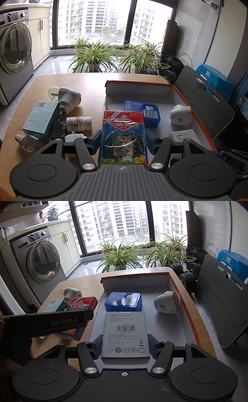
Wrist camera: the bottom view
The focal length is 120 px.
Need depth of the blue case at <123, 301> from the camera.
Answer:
0.278m, roughly.
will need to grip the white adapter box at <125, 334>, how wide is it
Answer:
It measures about 0.049m.
